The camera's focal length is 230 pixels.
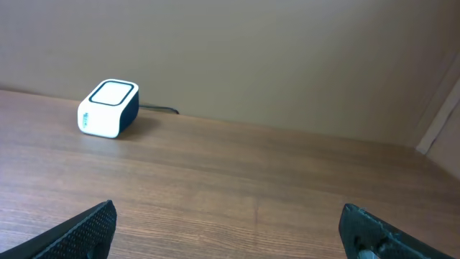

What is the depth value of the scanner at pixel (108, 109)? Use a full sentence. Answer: From the lens, the scanner at pixel (108, 109) is about 0.461 m away.
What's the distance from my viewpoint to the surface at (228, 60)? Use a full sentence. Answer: Relative to the camera, the surface at (228, 60) sits at a depth of 0.569 m.
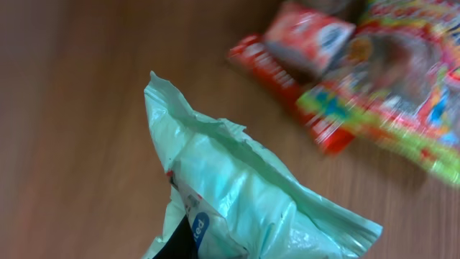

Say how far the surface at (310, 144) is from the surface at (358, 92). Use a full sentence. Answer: Measured in 3D, the distance from the surface at (310, 144) to the surface at (358, 92) is 0.069 m.
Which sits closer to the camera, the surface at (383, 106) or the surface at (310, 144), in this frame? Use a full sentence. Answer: Depth-wise, of the surface at (383, 106) and the surface at (310, 144), the nearer is the surface at (383, 106).
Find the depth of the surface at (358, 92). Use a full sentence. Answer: In this image, the depth of the surface at (358, 92) is roughly 0.225 m.
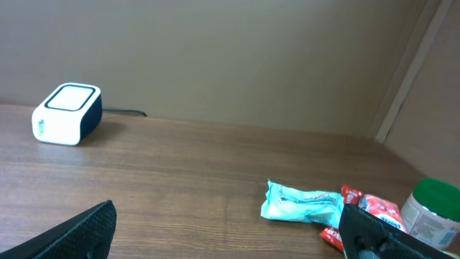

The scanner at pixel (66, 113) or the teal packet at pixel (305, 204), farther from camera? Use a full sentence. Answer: Between the scanner at pixel (66, 113) and the teal packet at pixel (305, 204), the object deeper in the scene is the scanner.
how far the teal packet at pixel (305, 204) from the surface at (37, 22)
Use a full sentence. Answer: The direct distance between the teal packet at pixel (305, 204) and the surface at (37, 22) works out to 0.648 m.
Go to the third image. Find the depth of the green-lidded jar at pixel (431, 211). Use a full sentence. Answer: The green-lidded jar at pixel (431, 211) appears at a camera distance of 0.327 m.
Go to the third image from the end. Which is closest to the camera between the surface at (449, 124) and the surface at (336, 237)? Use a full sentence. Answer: In the depth comparison of the surface at (449, 124) and the surface at (336, 237), the closer one is the surface at (336, 237).
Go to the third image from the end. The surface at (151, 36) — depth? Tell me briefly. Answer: The depth of the surface at (151, 36) is 0.551 m.
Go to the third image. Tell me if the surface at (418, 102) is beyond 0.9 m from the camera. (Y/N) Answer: N.
